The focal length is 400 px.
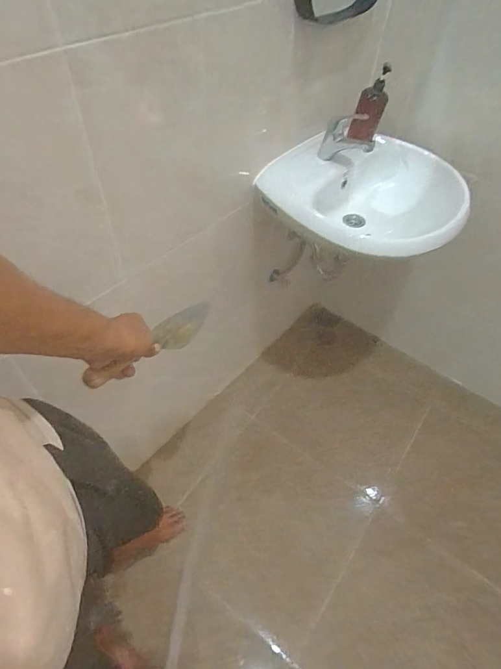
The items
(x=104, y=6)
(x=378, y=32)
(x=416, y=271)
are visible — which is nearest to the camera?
(x=104, y=6)

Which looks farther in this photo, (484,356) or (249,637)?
(484,356)

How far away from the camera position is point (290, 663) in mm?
1040

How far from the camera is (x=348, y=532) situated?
119.0 centimetres

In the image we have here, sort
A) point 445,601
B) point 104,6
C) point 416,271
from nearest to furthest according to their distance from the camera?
point 104,6
point 445,601
point 416,271

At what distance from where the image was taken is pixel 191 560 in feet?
3.71

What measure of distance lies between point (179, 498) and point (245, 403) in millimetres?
422

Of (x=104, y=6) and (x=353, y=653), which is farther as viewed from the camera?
(x=353, y=653)

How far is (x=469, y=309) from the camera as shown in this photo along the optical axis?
5.164 feet

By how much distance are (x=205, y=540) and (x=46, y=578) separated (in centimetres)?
98.5

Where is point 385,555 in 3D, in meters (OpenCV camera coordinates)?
(0.410, 0.672, 1.226)

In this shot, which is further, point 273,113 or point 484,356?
point 484,356

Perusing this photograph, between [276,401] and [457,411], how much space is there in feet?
2.31

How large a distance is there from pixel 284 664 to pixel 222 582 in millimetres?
244

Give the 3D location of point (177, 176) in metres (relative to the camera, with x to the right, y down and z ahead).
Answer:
(-0.152, -0.329, 0.839)

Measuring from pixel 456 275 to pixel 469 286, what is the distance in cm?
6.6

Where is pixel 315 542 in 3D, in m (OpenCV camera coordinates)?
(0.187, 0.603, 1.168)

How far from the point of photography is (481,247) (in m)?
1.43

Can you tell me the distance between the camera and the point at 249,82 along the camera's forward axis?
0.99 meters

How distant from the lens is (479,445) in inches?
58.05

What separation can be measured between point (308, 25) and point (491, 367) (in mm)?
1363

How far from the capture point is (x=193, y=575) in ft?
3.65

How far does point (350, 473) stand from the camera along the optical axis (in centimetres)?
132.0
